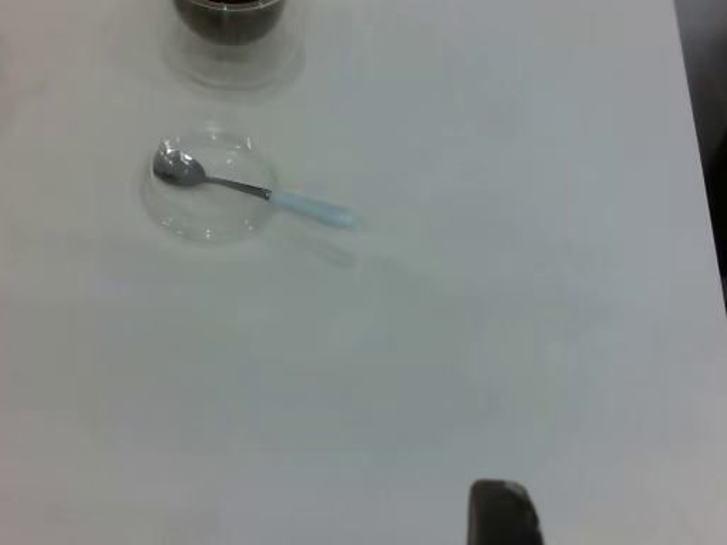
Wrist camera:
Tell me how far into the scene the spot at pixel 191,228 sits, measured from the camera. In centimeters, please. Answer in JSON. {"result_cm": 53.8}
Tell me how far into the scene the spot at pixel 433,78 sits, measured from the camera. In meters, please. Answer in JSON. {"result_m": 0.631}
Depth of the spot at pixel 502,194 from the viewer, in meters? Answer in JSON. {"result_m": 0.585}
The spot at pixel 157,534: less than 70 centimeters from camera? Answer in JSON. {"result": true}
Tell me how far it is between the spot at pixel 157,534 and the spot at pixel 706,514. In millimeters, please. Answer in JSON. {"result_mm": 301}
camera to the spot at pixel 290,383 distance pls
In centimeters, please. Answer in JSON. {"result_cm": 49.4}
